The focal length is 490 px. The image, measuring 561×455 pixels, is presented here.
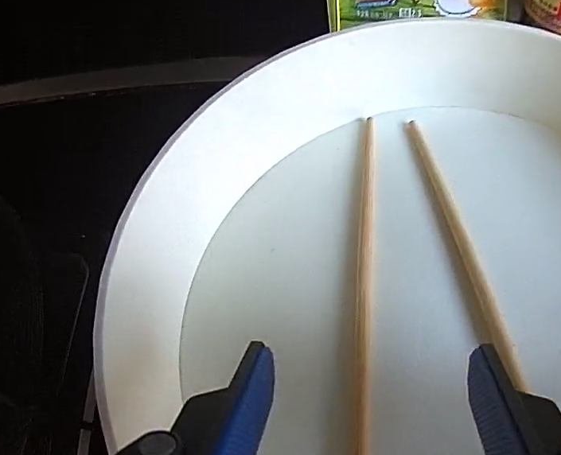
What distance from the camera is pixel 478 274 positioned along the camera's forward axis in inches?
8.16

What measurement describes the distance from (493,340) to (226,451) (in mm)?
149

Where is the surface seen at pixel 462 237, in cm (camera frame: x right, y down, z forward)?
(8.5, 0.5, 21.7)

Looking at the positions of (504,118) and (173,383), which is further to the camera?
(504,118)

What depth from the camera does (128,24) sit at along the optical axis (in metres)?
0.32

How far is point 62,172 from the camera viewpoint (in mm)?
324

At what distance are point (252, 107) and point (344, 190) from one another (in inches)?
2.43

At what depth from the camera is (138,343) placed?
0.18 meters

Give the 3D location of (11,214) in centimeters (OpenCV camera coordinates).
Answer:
(-15.8, -0.8, 25.4)

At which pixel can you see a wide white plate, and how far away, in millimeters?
[149,207], 198 millimeters

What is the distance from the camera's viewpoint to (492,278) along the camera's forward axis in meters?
0.21

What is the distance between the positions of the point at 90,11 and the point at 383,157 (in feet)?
0.78

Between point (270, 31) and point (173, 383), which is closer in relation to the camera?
point (173, 383)

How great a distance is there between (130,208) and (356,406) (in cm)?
12.0

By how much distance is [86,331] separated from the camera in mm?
251

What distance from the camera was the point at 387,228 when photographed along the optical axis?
0.750ft

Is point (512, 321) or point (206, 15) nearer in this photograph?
point (512, 321)

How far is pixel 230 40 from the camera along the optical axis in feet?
1.05
